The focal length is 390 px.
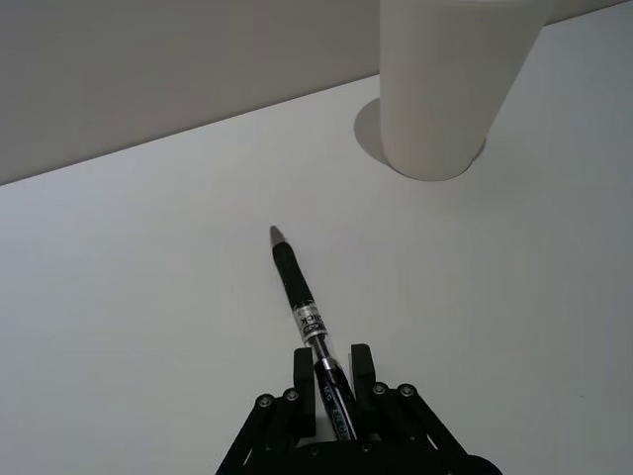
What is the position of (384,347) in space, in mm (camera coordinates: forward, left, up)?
(186, -32, -56)

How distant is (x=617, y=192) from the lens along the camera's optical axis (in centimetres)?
24.7

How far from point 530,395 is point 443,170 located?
0.426ft

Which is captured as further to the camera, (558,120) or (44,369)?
(558,120)

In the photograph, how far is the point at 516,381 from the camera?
0.585ft

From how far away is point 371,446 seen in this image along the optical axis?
11.8cm

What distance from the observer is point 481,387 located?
0.581 ft

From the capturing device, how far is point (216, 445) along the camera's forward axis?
163 millimetres

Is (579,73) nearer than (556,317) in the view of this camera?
No

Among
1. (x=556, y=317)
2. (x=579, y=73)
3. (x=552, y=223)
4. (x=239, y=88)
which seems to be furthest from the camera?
(x=579, y=73)

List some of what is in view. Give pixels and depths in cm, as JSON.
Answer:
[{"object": "black pen", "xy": [298, 291], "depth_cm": 19.2}]

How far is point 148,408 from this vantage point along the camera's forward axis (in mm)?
168

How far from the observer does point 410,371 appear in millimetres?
180

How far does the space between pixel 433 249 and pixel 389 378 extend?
0.076 meters

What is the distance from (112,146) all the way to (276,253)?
0.154 meters

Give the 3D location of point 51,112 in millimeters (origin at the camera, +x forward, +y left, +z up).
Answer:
(238, 164, 74)

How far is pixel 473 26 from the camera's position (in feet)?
0.527

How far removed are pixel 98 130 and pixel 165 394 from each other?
0.182m
